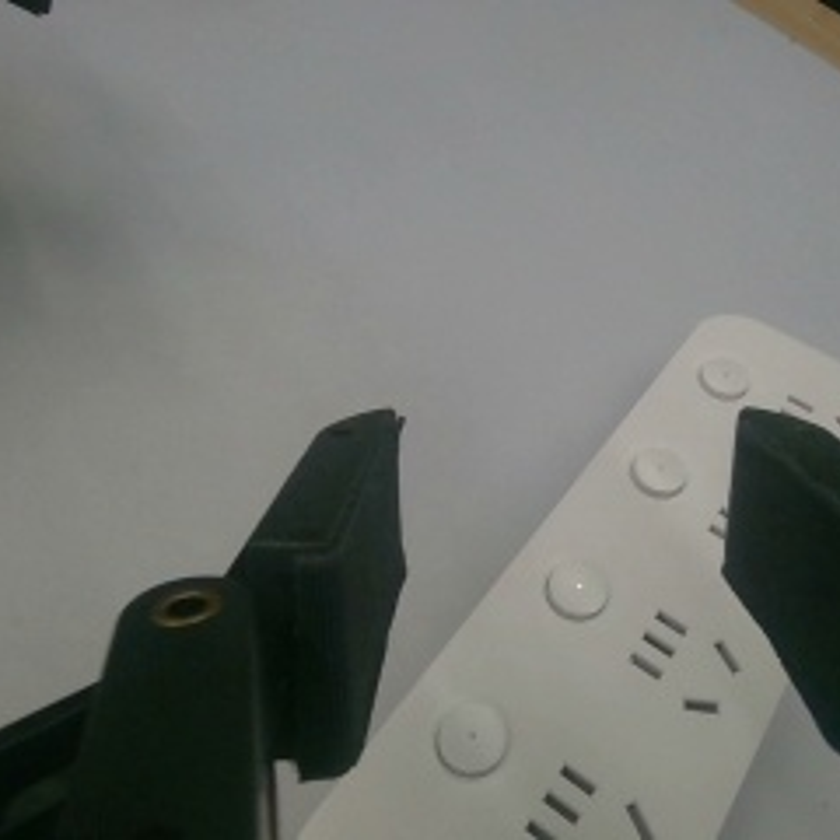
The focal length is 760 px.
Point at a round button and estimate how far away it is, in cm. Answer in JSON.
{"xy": [474, 726], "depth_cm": 15.9}
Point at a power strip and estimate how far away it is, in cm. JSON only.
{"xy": [575, 726], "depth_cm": 16.3}
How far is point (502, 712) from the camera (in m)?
0.163
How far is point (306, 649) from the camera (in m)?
0.071
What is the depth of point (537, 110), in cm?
37.3
